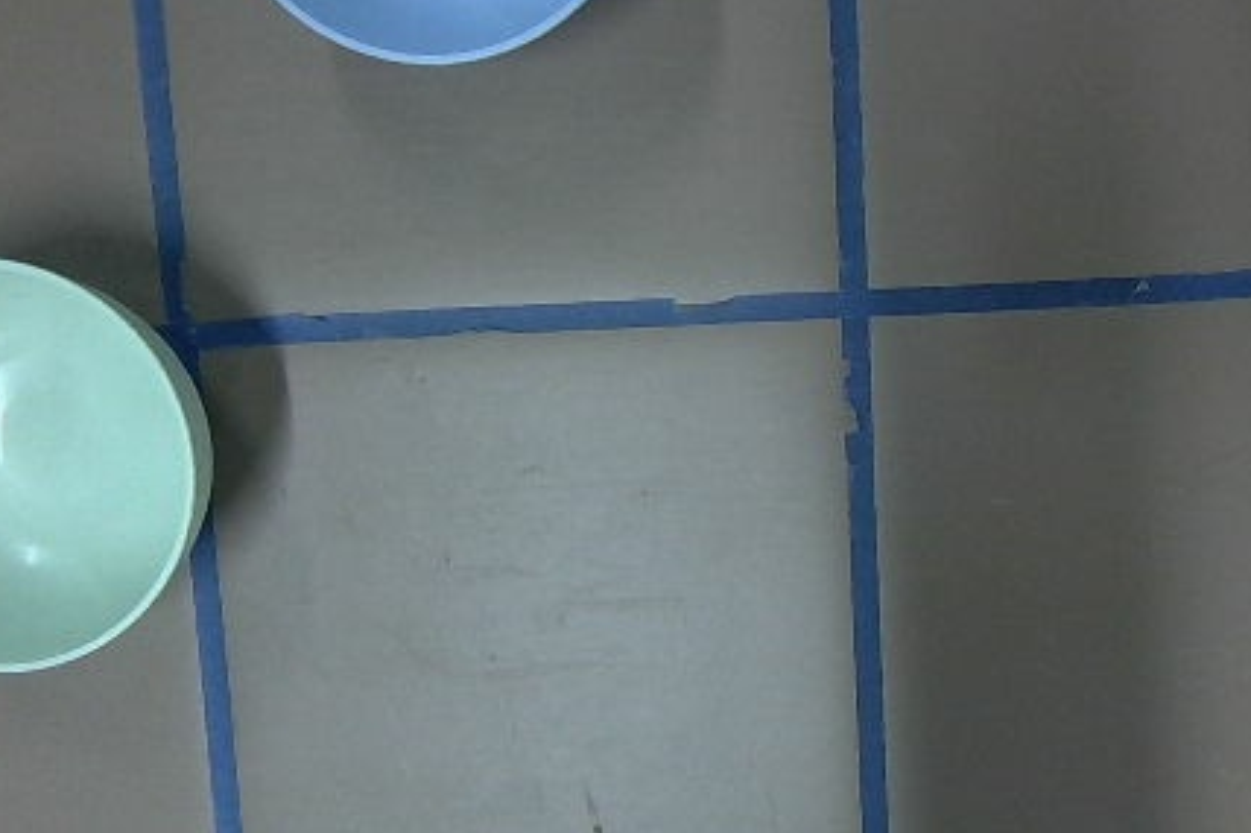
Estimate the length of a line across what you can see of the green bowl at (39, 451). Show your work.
Actual size ≈ 13.1 cm
Edge pixels: (39, 270), (39, 667)
Apparent size = 667 - 270 = 397 px
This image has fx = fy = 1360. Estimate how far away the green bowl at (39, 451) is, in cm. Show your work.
Distance from the camera = focal length · actual size / apparent size = 1360 · 13.1 / 397 = 44.9 cm
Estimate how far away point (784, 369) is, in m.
0.487
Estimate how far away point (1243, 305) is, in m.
0.483
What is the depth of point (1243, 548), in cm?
49.3
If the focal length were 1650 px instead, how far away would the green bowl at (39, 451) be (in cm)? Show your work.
Distance from the camera = focal length · actual size / apparent size = 1650 · 13.1 / 397 = 54.4 cm
